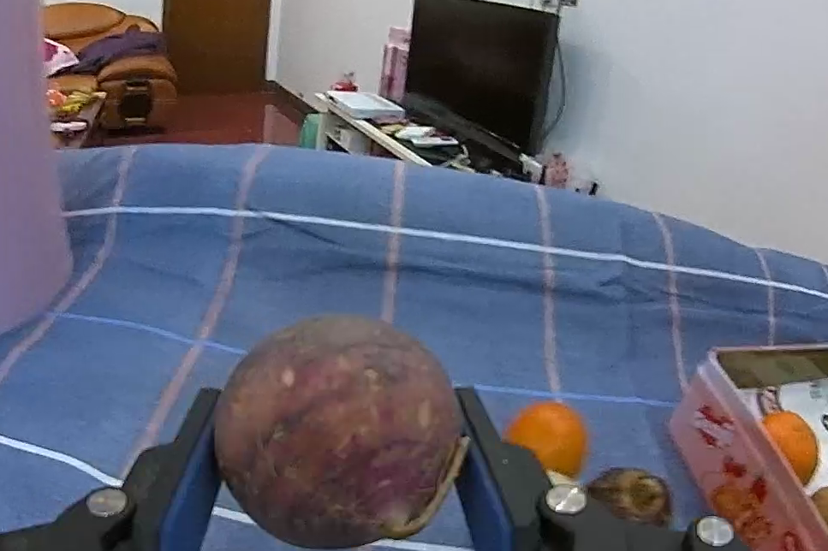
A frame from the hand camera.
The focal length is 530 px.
Relative to the blue checked cloth at (181,282), the round purple-brown fruit at (336,432) is on the right in the image.
the blue checked cloth at (181,282) is the destination; in depth from the camera, the round purple-brown fruit at (336,432) goes farther
In this photo, the way the round purple-brown fruit at (336,432) must go, left or right, to reach the brown nut-like fruit at (632,496) is right.
